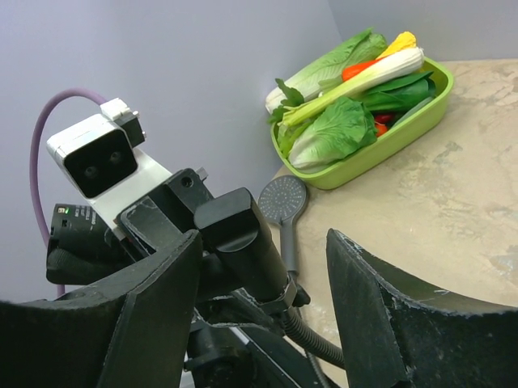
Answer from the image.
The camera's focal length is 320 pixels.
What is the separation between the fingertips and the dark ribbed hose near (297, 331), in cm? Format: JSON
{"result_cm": 6.6}

